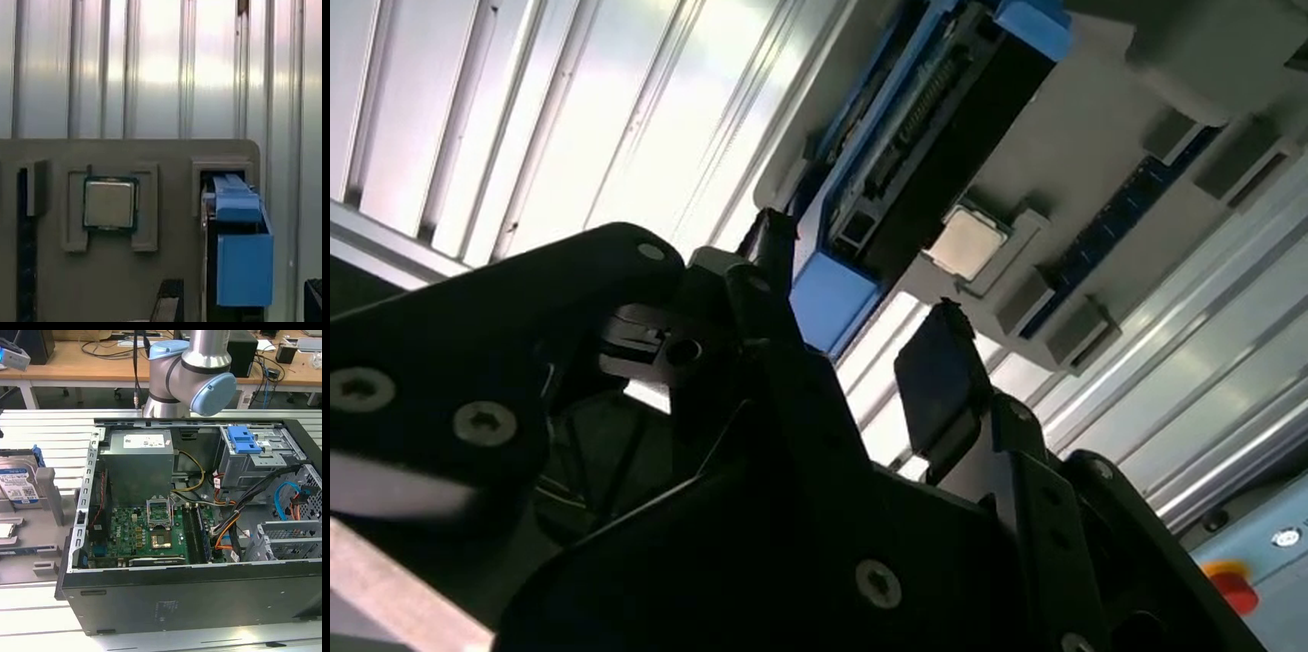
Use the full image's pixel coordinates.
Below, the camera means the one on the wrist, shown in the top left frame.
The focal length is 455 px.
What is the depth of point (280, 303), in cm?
32.6
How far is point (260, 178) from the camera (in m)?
0.33
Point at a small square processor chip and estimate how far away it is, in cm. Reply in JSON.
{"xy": [108, 204], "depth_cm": 30.3}
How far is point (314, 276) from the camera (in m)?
0.33
